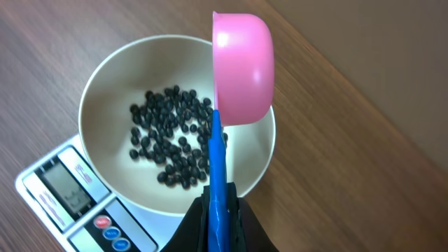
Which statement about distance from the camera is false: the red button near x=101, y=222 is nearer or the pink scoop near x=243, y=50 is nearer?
the red button is nearer
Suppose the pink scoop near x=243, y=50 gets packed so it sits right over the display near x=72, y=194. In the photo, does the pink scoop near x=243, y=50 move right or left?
left
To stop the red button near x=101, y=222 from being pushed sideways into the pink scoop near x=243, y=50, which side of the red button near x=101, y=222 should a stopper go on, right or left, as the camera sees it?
right
